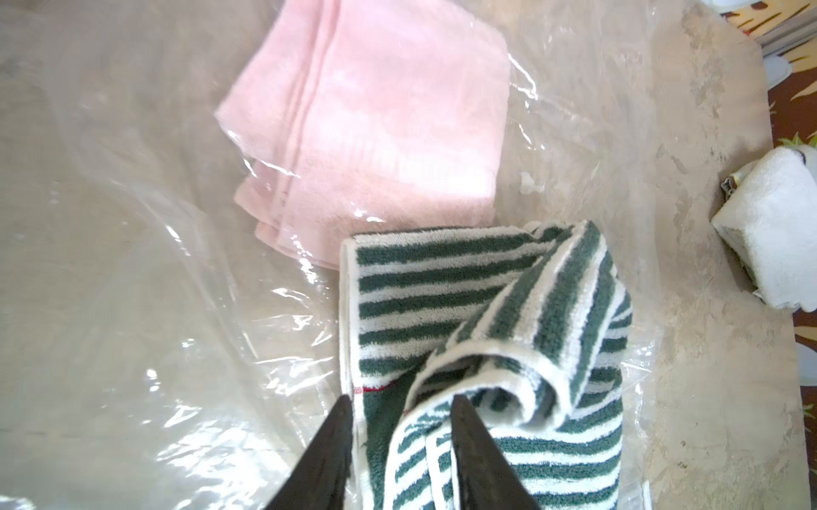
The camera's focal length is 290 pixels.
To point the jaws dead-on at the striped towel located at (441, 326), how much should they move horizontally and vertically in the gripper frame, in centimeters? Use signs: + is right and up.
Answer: [2, -4]
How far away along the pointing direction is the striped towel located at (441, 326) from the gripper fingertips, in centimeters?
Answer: 8
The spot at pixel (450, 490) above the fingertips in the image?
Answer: no
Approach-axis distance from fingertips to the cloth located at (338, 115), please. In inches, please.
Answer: 6
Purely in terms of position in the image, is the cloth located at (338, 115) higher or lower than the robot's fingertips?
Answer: higher
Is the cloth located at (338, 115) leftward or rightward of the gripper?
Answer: left
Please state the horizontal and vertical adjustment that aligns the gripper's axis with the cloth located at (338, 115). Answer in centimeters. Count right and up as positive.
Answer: [-4, 8]
